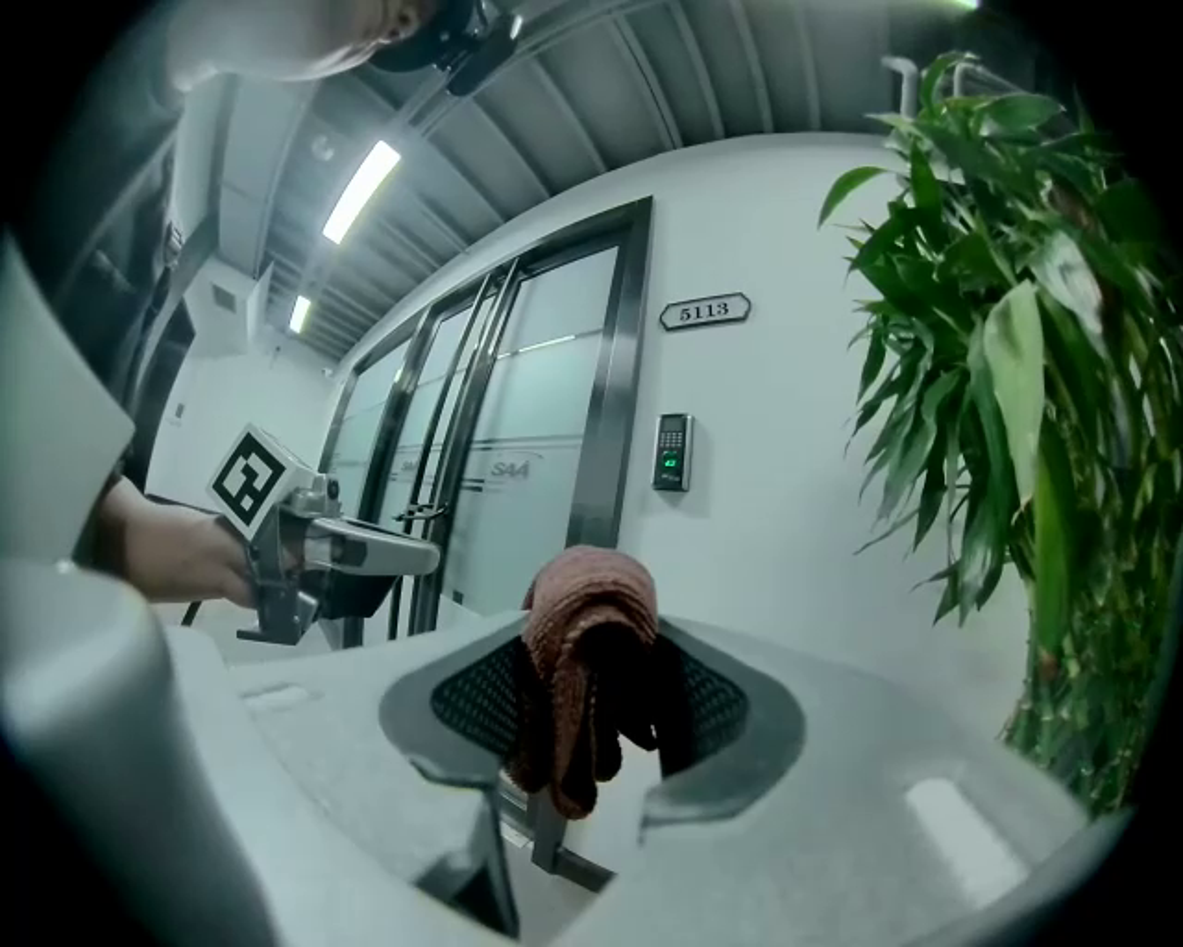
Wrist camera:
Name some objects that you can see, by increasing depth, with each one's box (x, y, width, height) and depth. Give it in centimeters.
1. black keypad access reader: [652, 414, 41, 78]; 64.3 cm
2. door number sign: [660, 292, 90, 39]; 69.1 cm
3. frosted glass door: [436, 248, 181, 379]; 93.3 cm
4. frosted glass door: [364, 300, 128, 344]; 149.6 cm
5. frosted glass door: [327, 344, 80, 174]; 235.7 cm

